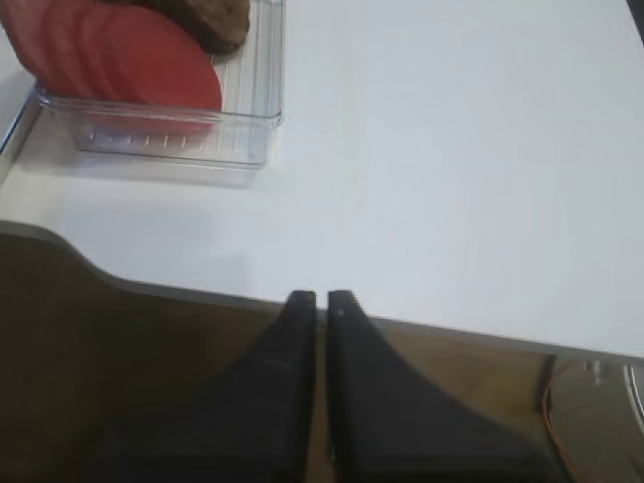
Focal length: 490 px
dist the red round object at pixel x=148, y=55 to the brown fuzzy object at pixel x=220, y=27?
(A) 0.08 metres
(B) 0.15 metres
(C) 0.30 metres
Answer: A
